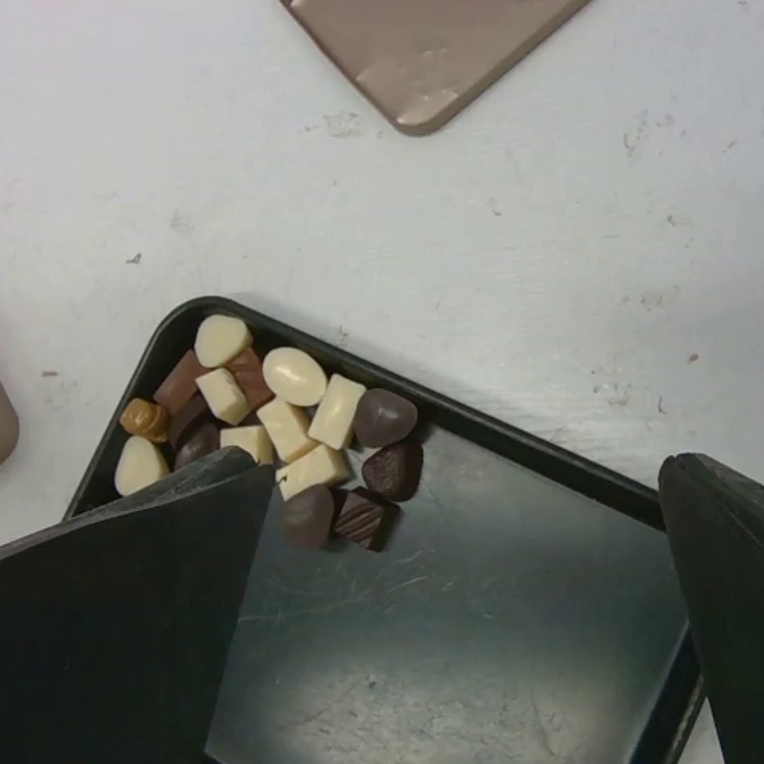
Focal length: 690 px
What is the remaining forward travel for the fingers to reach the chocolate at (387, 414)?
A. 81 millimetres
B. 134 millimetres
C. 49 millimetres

B

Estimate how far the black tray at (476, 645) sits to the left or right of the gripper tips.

Right: 4 millimetres.

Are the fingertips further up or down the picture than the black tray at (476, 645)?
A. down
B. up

B

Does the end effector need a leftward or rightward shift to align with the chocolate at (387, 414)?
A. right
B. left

B

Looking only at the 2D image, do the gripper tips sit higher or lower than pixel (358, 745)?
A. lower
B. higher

B

